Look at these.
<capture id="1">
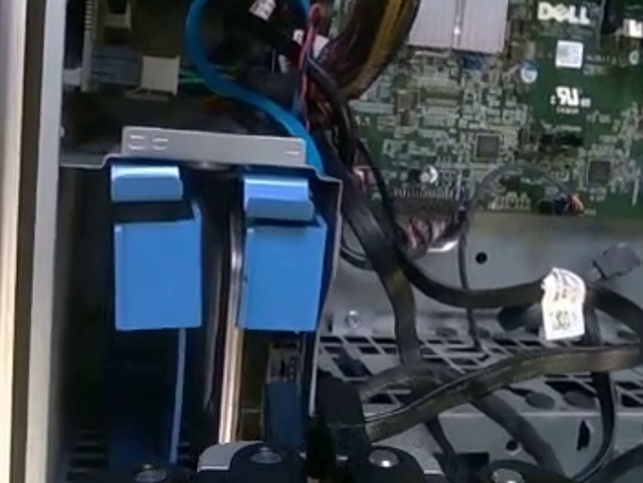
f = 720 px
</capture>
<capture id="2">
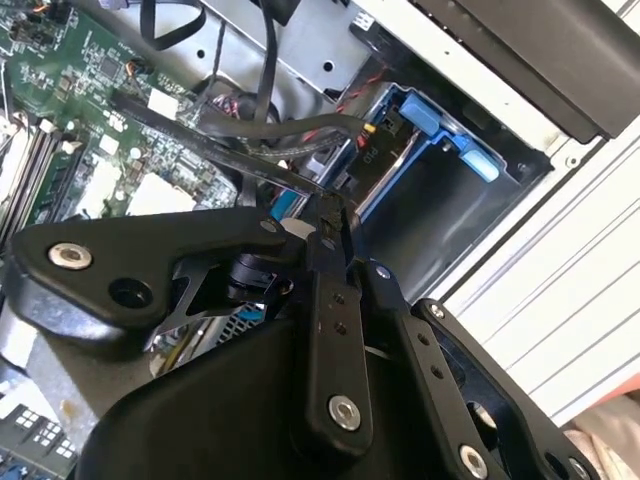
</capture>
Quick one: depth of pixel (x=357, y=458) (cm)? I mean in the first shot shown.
12.3
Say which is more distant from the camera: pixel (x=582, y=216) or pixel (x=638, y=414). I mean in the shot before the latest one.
pixel (x=582, y=216)
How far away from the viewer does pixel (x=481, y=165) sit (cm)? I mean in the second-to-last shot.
33.6
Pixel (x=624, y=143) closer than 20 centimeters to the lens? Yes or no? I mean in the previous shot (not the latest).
No.
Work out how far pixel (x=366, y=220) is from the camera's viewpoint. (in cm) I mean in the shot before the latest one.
22.0
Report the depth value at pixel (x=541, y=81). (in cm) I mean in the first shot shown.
33.5
